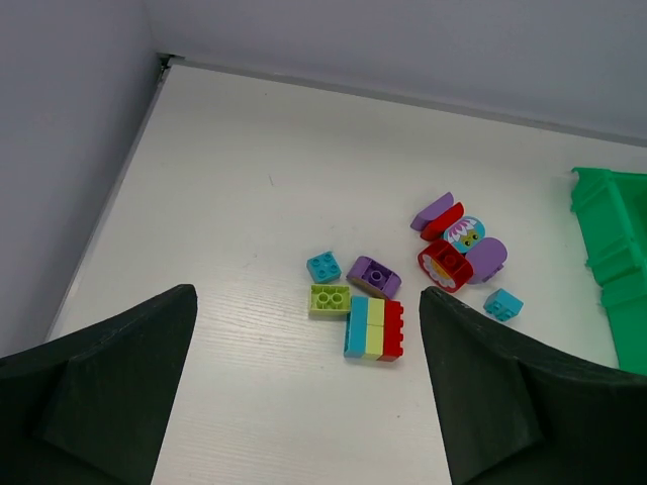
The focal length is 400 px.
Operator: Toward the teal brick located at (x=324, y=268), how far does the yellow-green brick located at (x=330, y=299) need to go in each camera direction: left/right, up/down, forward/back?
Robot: 0.7 cm left; 3.5 cm up; 1.9 cm forward.
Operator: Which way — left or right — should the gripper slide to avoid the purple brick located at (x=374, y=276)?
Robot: Left.
